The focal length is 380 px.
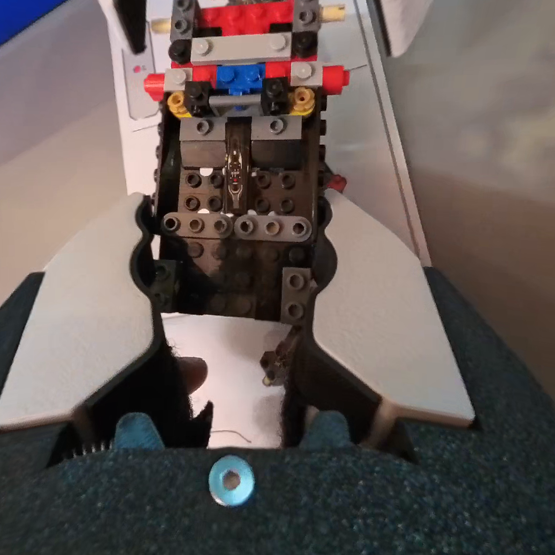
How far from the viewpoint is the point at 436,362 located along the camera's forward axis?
76mm

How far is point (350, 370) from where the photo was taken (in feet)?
0.24

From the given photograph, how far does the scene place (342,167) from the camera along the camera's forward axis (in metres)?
0.16

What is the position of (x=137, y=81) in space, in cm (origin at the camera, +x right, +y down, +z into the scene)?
(-7.4, -10.2, 17.5)

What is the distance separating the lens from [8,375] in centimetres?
6.6

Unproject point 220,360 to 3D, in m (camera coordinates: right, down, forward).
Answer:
(-0.027, 0.034, 0.170)

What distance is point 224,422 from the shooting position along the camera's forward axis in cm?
17.0

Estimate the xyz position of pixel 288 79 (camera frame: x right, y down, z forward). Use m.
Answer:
(0.003, -0.063, 0.111)

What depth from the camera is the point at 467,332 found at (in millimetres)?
82

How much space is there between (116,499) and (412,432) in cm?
4.4

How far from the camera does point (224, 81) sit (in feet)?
0.36

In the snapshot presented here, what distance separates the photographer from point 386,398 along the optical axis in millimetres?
70

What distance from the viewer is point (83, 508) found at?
0.164ft
